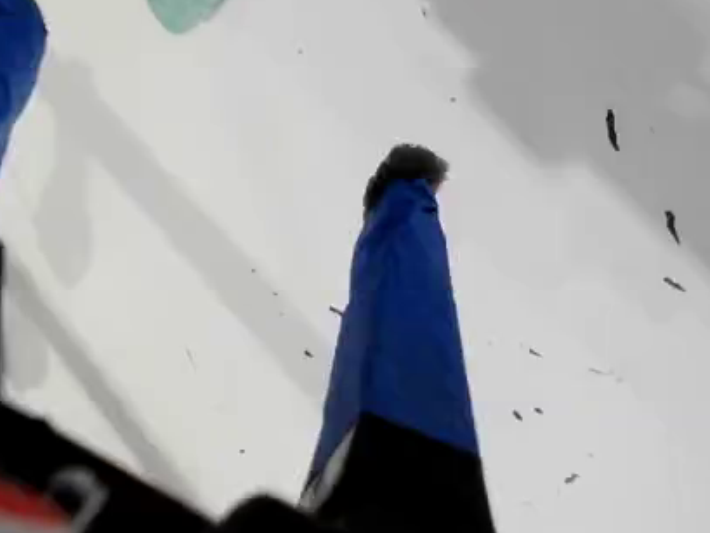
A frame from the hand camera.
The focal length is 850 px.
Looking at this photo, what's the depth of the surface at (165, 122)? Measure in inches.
Roughly 12.7 in.
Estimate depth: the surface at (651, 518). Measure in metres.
Roughly 0.236 m.
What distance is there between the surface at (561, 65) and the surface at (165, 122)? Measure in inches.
Roughly 6.9 in.
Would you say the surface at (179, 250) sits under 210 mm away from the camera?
No.
